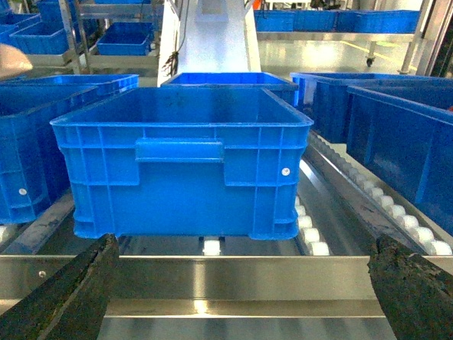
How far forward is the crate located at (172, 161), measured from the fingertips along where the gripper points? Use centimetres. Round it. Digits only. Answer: 24
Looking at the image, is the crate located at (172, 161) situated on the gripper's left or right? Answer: left
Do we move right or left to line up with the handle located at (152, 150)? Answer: left
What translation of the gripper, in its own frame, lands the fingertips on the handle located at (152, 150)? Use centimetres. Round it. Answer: 8 left / 8 down / 25 forward
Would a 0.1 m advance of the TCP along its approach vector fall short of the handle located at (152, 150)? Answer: Yes
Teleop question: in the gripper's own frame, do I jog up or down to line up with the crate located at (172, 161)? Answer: down
